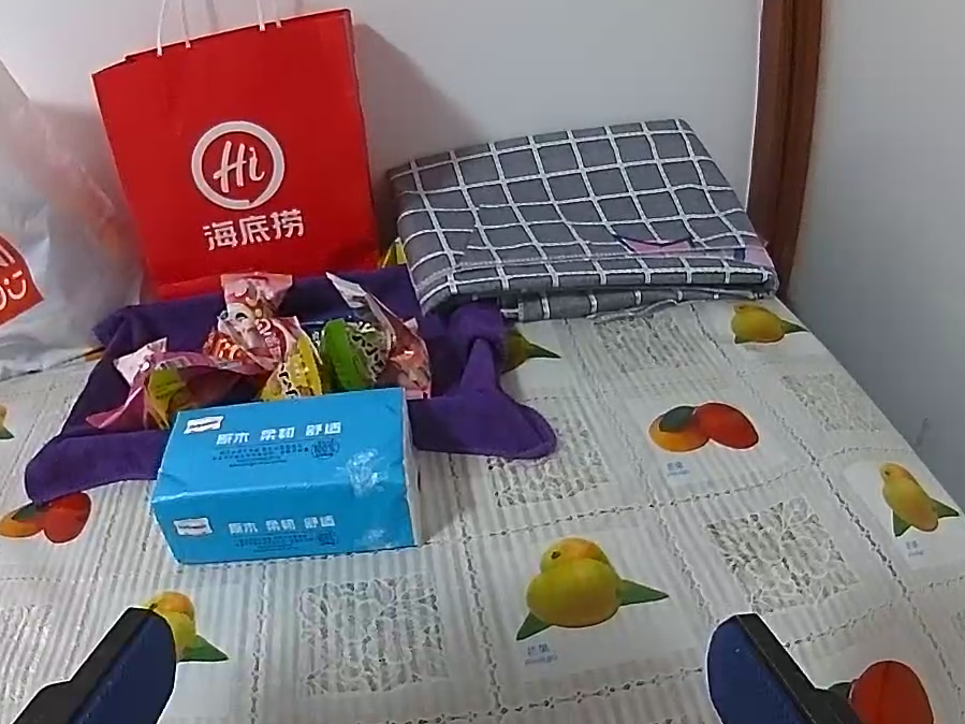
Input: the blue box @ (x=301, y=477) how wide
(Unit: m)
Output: 0.098 m
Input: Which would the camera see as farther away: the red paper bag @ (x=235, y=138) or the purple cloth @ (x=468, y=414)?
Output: the red paper bag
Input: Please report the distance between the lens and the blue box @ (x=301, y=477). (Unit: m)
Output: 0.367 m
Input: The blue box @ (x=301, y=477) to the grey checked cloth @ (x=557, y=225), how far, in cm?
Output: 37.6 cm
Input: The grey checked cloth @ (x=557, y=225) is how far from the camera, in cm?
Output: 60.4 cm
